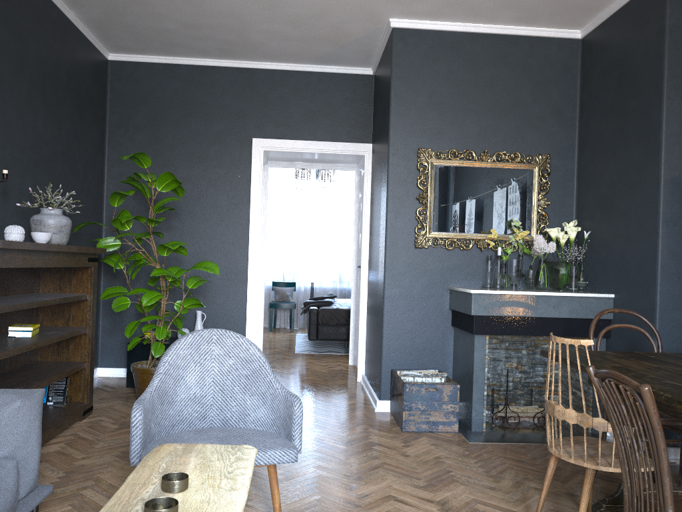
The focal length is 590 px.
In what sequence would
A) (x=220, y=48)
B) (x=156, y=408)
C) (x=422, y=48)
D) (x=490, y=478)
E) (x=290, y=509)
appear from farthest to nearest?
(x=220, y=48)
(x=422, y=48)
(x=490, y=478)
(x=290, y=509)
(x=156, y=408)

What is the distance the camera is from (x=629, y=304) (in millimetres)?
3843

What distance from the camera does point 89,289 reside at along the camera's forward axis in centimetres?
409

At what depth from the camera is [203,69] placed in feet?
18.3

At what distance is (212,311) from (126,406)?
4.53 ft

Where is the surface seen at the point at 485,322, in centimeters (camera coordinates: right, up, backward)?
(98, -39, -400)

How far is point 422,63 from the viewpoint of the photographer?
4.56 meters

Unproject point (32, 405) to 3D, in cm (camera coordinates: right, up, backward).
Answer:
(-113, -51, -217)

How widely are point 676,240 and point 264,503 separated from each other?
281 cm

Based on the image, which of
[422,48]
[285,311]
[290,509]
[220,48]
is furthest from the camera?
[285,311]

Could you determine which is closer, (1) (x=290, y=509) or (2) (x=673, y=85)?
(1) (x=290, y=509)

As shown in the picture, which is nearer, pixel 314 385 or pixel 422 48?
pixel 422 48

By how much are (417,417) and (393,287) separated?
1.04 metres

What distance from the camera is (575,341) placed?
2.31 m

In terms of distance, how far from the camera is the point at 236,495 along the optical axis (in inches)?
55.7

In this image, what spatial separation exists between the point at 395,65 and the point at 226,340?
2884 millimetres

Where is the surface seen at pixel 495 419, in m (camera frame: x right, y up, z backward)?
(1.13, -1.12, -4.31)

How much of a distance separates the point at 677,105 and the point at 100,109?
459cm

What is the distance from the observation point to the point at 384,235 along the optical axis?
459 centimetres

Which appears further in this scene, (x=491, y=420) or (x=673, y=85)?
(x=491, y=420)

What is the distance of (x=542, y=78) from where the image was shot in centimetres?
463

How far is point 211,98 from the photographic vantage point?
558cm

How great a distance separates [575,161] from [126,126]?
3984 mm
